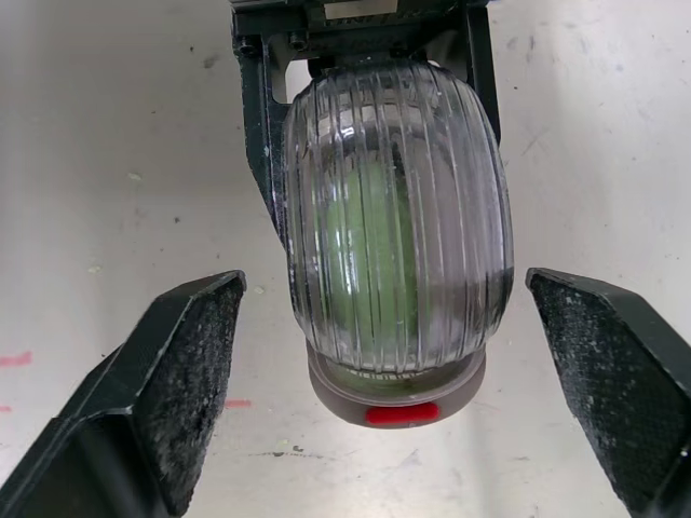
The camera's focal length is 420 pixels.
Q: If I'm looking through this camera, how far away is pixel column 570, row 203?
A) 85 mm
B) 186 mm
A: B
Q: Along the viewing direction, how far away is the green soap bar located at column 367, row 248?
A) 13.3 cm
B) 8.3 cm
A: B
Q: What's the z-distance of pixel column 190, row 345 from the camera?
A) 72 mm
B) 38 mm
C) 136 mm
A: A
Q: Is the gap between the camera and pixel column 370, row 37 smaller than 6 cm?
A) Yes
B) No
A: B
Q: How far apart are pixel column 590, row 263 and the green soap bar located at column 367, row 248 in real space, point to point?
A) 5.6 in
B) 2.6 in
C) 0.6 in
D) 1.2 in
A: A
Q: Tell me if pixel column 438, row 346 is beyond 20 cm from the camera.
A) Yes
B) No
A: B
